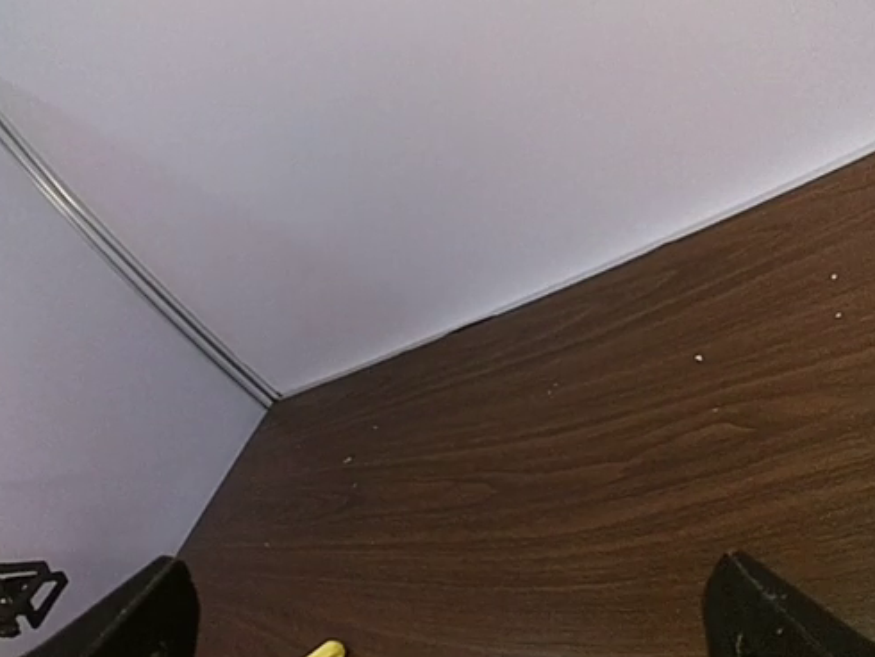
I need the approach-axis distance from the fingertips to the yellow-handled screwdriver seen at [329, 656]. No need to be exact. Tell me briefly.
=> 7 in ahead.
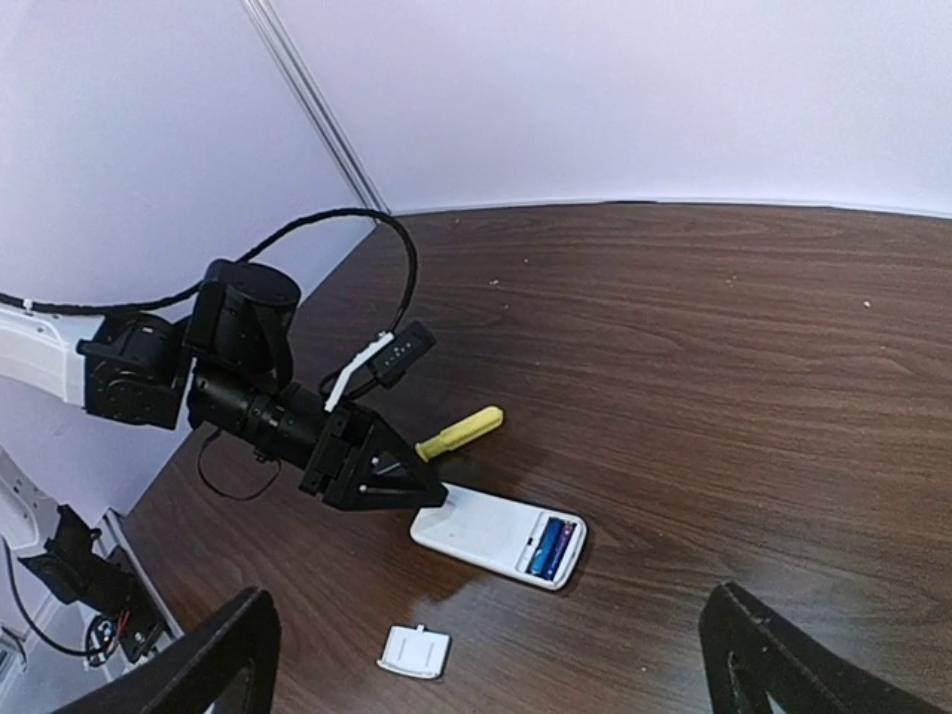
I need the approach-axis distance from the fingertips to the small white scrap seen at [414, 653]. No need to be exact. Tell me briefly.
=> 6 in ahead.
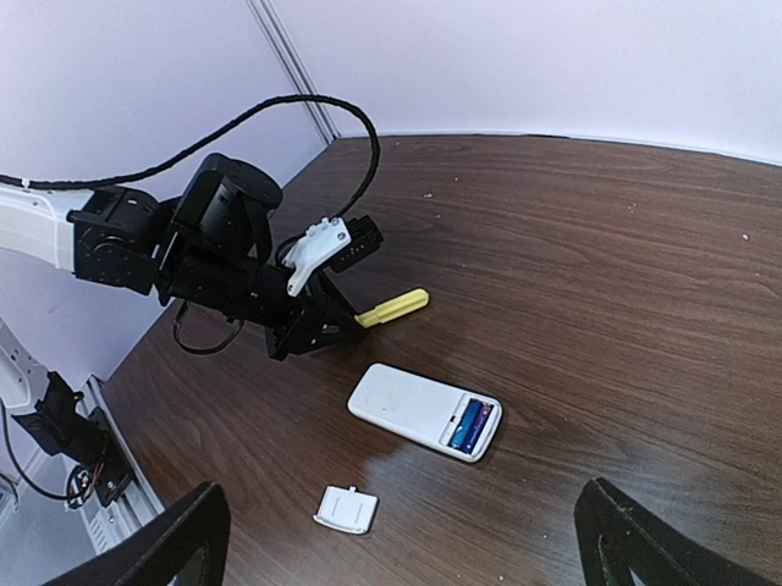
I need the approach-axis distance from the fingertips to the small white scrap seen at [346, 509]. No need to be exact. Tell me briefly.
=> 6 in ahead.
